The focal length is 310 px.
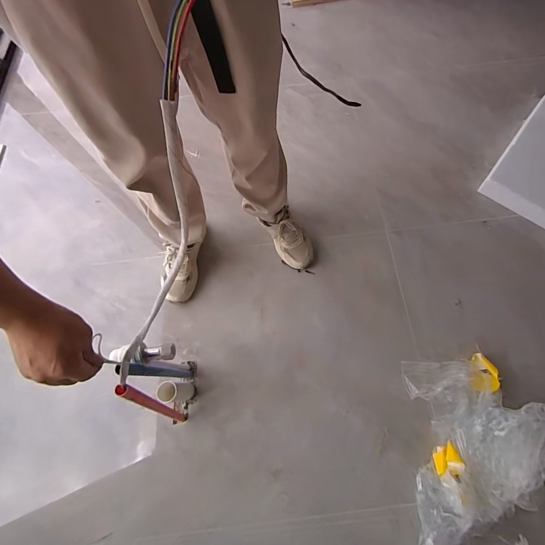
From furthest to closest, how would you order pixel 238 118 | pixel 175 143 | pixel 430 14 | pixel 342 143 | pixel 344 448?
pixel 430 14, pixel 342 143, pixel 344 448, pixel 238 118, pixel 175 143

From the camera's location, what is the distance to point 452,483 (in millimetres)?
732

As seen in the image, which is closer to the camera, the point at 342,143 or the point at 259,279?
the point at 259,279

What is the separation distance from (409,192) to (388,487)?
881 mm

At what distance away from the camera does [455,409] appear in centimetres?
81.2

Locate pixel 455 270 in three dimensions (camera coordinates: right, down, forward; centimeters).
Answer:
(58.7, -1.0, 96.2)

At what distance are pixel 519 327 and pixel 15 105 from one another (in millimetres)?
2210

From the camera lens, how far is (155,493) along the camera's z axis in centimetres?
85.4

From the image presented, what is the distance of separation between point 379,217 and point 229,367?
0.689 m

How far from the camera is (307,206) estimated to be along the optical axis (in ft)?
3.481

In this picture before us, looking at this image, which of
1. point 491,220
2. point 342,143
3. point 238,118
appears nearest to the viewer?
point 238,118

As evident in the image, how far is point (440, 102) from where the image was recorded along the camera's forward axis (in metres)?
1.279

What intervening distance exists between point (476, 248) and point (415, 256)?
0.201 metres

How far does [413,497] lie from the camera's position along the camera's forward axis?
0.770 m

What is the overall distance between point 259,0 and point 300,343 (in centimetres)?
80.2

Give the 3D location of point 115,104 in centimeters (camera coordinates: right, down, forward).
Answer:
(-24.9, -26.8, 48.4)

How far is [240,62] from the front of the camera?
496 mm

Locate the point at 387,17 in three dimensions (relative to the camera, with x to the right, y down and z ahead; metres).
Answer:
(0.564, -1.253, 1.394)

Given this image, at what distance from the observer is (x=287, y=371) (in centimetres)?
91.6

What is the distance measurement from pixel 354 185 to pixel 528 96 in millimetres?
841

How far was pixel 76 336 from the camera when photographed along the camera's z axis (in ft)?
1.407

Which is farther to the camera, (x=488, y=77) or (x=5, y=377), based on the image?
(x=488, y=77)

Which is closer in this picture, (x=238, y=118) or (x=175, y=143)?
(x=175, y=143)
